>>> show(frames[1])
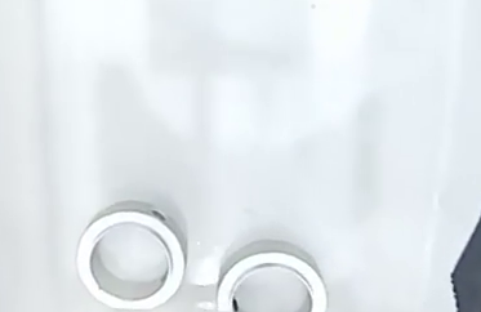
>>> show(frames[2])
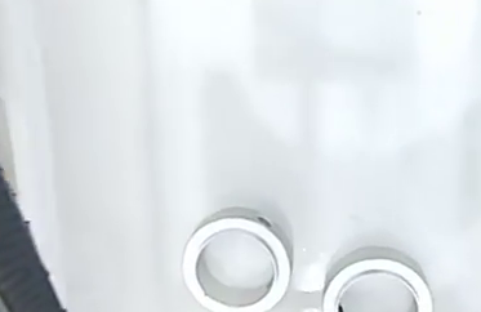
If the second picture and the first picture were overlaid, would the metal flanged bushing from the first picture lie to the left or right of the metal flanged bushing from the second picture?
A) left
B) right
A
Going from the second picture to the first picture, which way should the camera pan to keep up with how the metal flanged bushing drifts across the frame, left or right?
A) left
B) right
A
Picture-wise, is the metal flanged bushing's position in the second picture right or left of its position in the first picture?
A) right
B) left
A
